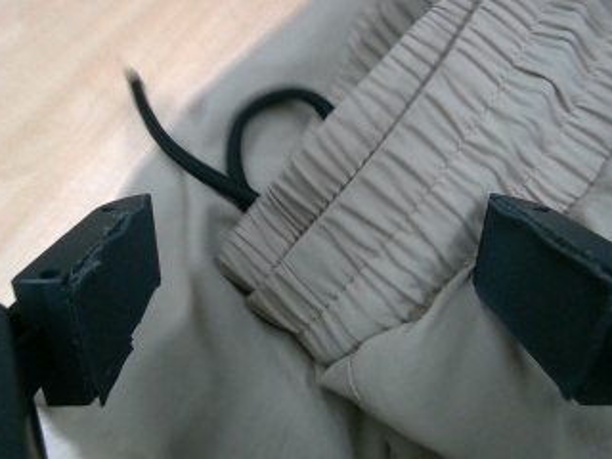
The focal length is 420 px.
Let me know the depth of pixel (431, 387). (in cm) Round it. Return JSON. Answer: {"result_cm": 11}
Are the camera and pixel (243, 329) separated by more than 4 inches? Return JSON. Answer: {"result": true}
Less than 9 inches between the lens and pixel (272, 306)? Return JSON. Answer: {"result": true}
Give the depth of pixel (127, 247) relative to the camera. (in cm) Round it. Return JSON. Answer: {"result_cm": 9}
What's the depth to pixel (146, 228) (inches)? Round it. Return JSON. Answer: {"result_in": 4}
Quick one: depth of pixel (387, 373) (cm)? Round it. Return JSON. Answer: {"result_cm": 11}
